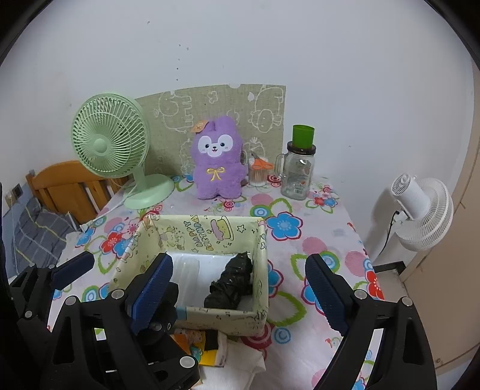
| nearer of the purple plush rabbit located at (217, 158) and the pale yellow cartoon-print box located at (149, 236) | pale yellow cartoon-print box |
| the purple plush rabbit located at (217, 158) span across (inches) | 4.9 |
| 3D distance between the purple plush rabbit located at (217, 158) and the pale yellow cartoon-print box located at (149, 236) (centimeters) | 25.4 |
